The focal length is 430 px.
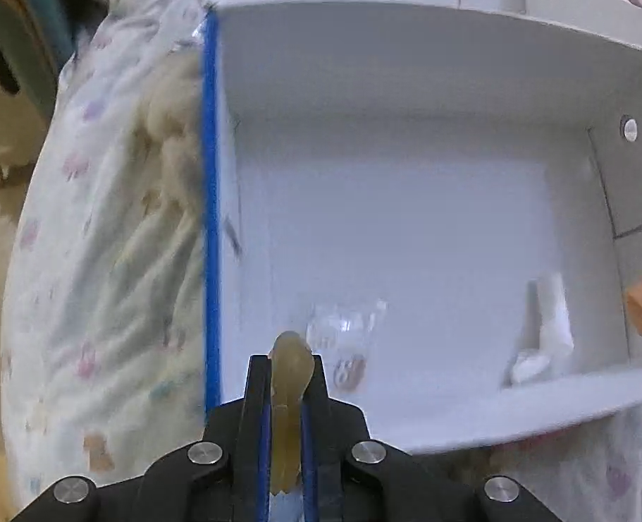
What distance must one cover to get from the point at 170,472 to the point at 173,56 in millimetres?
364

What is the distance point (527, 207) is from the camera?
321mm

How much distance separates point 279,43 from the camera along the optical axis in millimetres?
235

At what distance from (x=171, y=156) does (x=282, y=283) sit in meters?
0.12

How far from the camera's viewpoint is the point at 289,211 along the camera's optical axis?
1.005 ft

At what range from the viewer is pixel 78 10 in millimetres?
431

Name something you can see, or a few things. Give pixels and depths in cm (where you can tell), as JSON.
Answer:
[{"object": "bed", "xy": [104, 267], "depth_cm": 30.3}, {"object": "small clear plastic packet", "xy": [345, 337]}, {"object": "cream fluffy toy", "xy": [173, 125], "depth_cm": 29.6}, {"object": "yellowish soft strip", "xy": [288, 393]}, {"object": "open box", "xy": [211, 168], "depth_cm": 18.8}]

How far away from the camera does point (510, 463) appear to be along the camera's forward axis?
0.26 meters

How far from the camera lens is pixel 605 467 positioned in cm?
26.0

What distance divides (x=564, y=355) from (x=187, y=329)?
0.897 feet

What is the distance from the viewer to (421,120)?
1.081ft

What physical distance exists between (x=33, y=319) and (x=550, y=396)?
14.61 inches

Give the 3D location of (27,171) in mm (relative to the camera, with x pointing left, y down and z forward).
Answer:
(747, -230, 914)

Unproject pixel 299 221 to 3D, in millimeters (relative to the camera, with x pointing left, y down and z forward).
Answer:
(15, -27, 305)

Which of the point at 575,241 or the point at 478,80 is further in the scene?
the point at 575,241

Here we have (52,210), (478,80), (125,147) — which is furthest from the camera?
(125,147)

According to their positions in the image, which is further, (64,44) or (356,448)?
(64,44)

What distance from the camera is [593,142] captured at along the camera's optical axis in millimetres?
340
